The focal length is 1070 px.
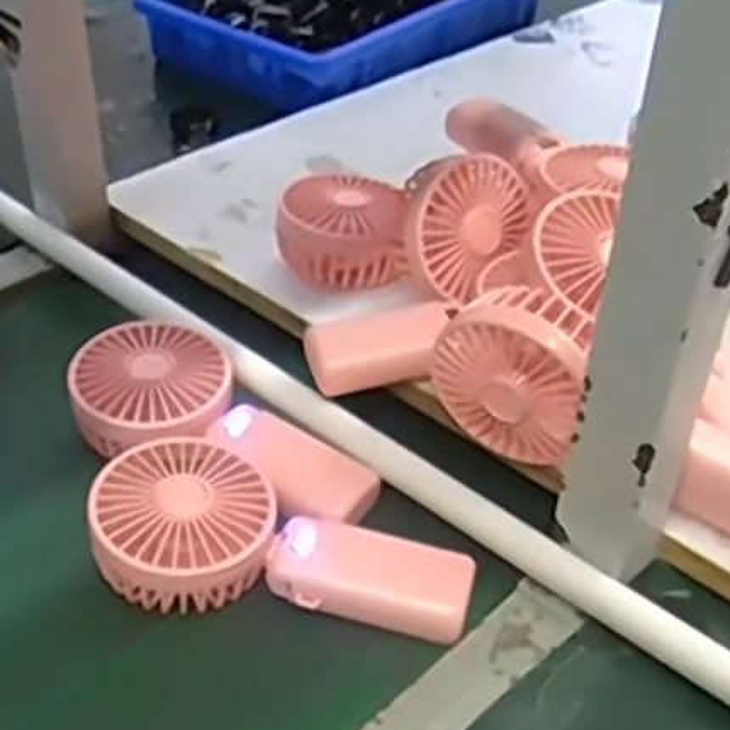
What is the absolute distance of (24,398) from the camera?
0.633 m

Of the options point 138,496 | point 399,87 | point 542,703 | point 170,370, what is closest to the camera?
point 542,703

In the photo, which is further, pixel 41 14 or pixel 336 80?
pixel 336 80

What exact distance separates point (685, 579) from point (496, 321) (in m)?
0.154

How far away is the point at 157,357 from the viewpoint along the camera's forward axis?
0.582 m

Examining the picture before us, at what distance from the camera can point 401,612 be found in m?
0.486

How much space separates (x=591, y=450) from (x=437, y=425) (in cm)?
14.0

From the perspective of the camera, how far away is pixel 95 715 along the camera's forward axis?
1.702ft

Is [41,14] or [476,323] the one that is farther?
[41,14]

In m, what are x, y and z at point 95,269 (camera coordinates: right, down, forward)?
(-0.170, -0.060, 0.671)

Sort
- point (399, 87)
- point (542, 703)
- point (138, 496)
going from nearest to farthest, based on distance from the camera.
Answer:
1. point (542, 703)
2. point (138, 496)
3. point (399, 87)

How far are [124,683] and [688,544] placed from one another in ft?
0.940

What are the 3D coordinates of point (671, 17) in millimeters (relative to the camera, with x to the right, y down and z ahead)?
(98, -111, 354)

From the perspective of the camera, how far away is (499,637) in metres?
0.490

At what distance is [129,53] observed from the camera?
101.4 cm

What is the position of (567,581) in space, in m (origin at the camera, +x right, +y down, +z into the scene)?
(0.094, 0.101, 0.494)

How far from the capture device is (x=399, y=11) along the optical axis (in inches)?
38.83

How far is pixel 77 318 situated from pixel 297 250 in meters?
0.157

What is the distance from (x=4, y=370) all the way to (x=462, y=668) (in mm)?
352

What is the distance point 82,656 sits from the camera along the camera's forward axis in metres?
0.525

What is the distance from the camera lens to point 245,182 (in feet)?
2.511

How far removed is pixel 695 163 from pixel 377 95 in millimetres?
540
